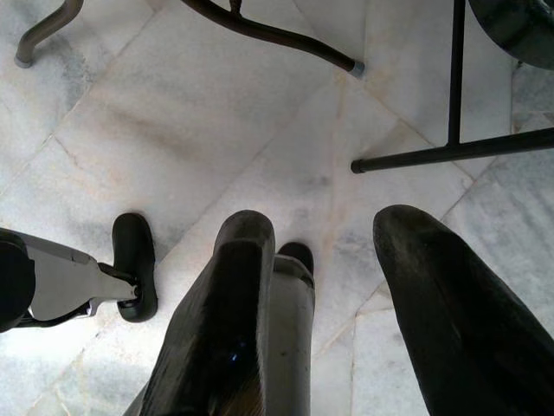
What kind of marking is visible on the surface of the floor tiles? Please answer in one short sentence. The floor tiles have irregular, marble-like veining and streaks.
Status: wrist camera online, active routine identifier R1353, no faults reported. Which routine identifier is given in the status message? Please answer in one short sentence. The active routine identifier is R1353.
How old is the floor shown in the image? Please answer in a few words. Its age cannot be determined.
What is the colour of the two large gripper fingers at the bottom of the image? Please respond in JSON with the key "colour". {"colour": "black"}
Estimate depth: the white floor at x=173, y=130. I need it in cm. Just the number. 64.2
